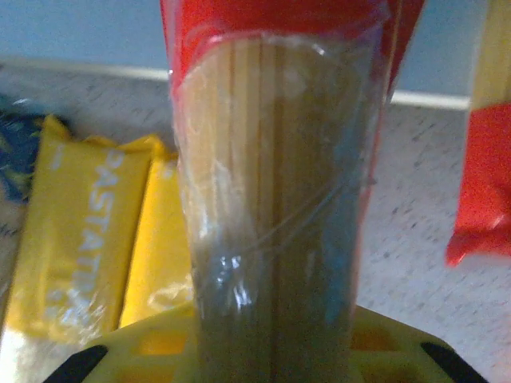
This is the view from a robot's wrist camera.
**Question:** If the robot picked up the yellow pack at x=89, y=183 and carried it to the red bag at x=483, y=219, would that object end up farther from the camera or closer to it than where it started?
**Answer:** closer

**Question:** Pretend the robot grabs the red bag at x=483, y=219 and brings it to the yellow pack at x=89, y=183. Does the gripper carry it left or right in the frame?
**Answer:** left

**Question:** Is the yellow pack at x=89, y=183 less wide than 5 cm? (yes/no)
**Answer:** no

